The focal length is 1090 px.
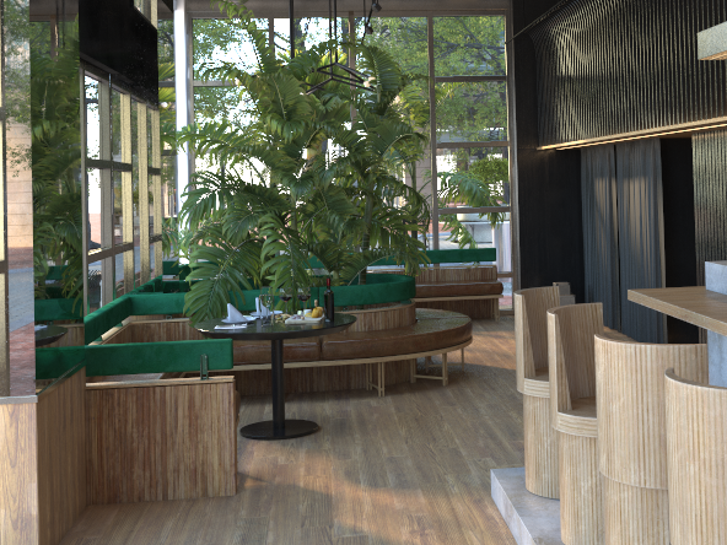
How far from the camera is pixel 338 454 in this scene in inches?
275

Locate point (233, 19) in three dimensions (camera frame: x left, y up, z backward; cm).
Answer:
(157, 306, -1311)

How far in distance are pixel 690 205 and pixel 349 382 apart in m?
3.70

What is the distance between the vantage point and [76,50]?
5960mm

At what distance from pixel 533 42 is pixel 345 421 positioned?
676 centimetres

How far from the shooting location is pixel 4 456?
16.9 feet

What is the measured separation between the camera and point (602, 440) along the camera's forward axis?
12.7 ft

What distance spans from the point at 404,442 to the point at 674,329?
4.08 meters

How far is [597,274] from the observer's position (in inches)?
488

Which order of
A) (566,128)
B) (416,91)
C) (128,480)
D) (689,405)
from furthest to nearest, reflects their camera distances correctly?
(416,91)
(566,128)
(128,480)
(689,405)

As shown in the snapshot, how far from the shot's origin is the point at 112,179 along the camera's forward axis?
9.01 meters

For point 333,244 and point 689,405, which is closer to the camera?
point 689,405

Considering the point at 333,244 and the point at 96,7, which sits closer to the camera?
the point at 96,7

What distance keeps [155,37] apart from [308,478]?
4.18m

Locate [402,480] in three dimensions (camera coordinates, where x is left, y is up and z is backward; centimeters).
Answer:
(-23, -117, -633)

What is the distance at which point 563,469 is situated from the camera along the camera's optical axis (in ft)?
15.2

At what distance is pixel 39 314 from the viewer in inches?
205

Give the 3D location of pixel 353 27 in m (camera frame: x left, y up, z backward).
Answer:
(0.14, 2.98, -13.12)

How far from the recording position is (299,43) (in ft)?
43.2

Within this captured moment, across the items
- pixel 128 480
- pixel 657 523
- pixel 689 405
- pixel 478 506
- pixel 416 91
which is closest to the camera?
pixel 689 405

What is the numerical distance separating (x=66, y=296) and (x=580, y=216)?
28.3ft

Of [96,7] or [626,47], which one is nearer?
[96,7]

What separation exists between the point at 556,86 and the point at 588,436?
8149mm
